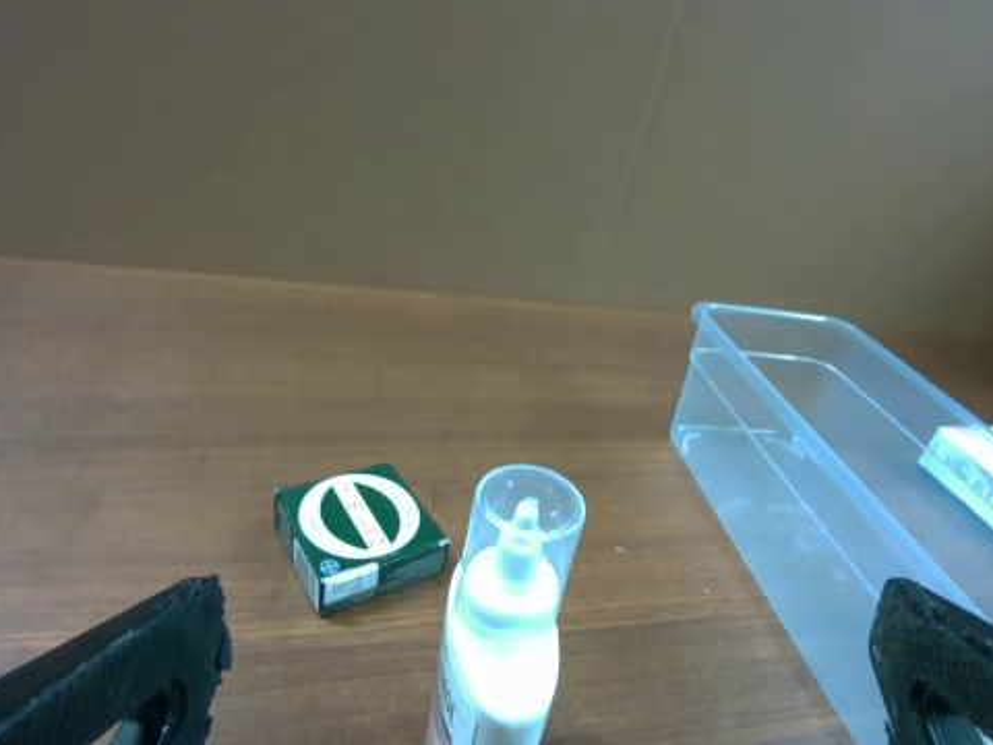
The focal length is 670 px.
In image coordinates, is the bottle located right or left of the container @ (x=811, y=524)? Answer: left
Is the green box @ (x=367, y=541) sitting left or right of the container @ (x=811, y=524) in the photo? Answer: left
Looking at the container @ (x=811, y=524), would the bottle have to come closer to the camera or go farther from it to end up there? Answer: farther
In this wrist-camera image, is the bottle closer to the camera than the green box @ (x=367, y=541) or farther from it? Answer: closer
